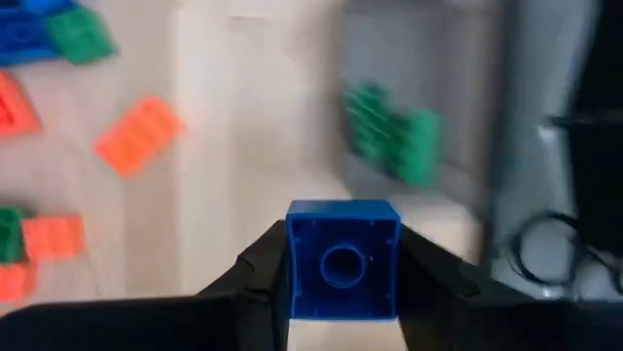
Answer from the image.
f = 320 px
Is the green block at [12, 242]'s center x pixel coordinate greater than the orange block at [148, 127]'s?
No
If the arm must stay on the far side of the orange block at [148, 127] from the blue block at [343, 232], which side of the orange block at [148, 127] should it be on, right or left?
Left
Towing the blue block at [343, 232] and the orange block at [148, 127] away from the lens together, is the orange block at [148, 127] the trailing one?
No
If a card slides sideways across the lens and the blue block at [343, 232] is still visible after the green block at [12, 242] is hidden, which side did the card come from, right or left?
Left
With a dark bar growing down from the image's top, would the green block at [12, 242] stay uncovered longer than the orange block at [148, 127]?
Yes
